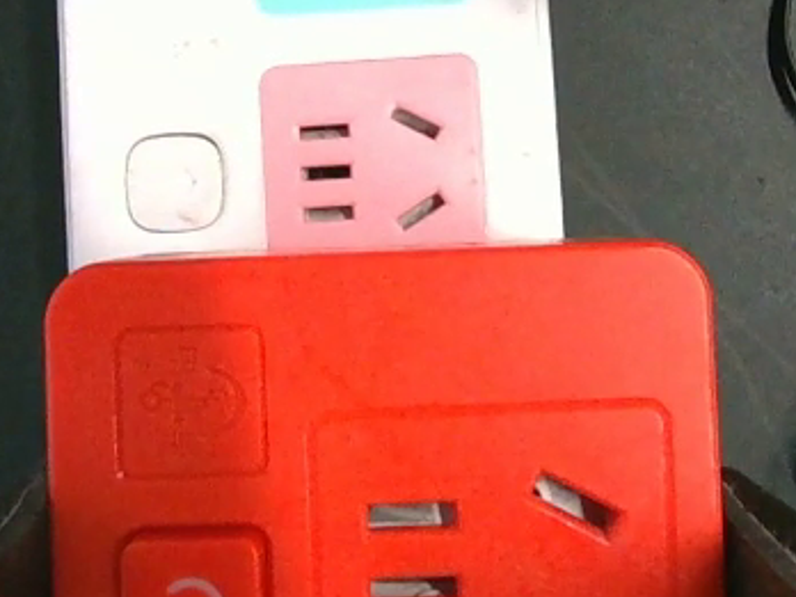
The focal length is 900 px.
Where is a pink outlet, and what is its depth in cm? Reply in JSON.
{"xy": [371, 145], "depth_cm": 13.7}
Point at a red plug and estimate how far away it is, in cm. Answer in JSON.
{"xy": [385, 499], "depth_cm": 8.3}
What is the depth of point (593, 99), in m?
0.17
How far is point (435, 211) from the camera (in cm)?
13.6
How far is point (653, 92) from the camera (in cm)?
16.6
